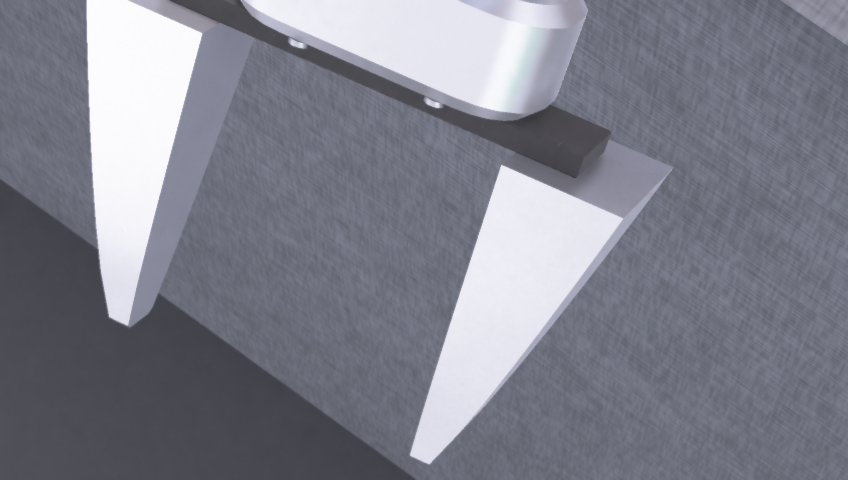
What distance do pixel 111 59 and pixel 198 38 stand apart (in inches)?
0.93

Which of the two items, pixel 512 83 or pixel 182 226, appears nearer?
pixel 512 83

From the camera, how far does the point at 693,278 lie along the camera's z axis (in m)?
1.07

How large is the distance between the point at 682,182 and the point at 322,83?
19.6cm

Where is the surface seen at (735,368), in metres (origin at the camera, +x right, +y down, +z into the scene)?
(0.101, 0.042, 1.123)

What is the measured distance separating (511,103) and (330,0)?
46 mm

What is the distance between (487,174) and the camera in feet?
3.67

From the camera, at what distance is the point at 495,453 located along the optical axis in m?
1.47

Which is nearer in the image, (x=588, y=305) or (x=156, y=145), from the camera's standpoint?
(x=156, y=145)

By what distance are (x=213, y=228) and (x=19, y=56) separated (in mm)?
111

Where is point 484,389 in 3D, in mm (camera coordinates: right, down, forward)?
(14, 34, 788)

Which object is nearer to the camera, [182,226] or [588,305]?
[182,226]

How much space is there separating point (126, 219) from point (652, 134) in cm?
22.0

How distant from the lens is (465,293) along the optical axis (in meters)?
0.78

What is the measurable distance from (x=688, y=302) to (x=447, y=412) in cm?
31.1

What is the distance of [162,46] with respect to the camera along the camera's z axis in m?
0.78

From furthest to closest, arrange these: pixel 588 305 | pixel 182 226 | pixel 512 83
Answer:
pixel 588 305
pixel 182 226
pixel 512 83

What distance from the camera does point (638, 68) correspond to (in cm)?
93.8

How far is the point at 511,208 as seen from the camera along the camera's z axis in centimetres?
76.5

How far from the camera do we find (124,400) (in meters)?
1.64

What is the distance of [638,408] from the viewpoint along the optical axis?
4.096 ft

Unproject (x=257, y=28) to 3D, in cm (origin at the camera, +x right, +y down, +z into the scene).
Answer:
(-3.8, -4.8, 78.3)

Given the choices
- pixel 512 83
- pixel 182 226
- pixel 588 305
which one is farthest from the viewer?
pixel 588 305
